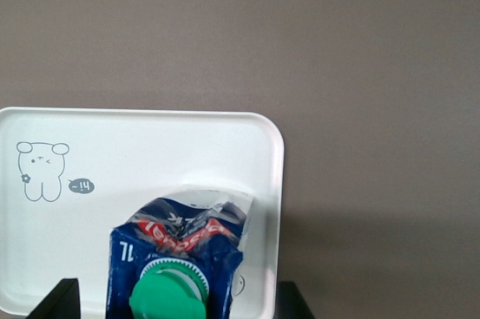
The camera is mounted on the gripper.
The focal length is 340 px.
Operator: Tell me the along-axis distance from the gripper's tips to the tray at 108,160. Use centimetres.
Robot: around 18.4 centimetres
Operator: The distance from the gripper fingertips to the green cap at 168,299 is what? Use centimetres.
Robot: around 4.3 centimetres
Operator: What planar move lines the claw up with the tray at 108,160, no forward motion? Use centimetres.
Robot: 8.4 centimetres to the left / 4.5 centimetres up
